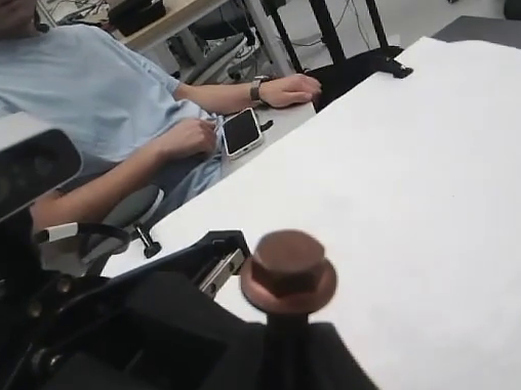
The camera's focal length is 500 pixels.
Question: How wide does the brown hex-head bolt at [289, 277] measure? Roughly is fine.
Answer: 2 cm

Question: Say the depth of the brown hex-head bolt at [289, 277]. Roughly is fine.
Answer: 10 cm

